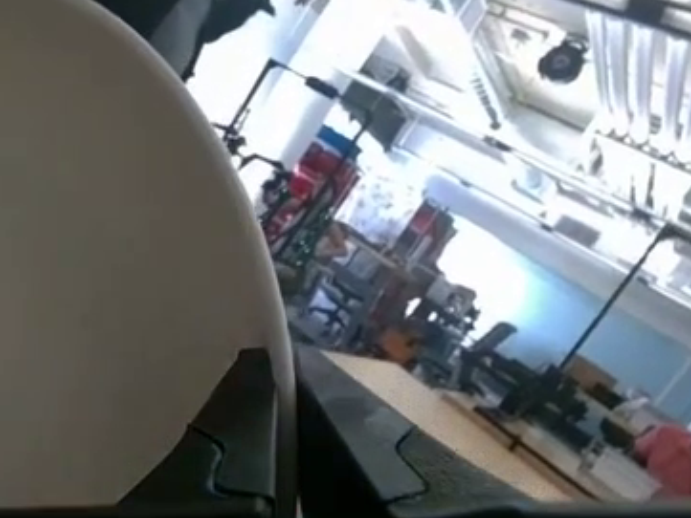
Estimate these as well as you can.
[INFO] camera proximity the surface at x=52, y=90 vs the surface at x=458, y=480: surface at x=458, y=480
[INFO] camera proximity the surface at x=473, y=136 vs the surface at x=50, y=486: surface at x=50, y=486
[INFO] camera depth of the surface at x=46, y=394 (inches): 5
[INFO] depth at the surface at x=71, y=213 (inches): 5
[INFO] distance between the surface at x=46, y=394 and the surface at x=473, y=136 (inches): 195
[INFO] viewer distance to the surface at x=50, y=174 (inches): 5
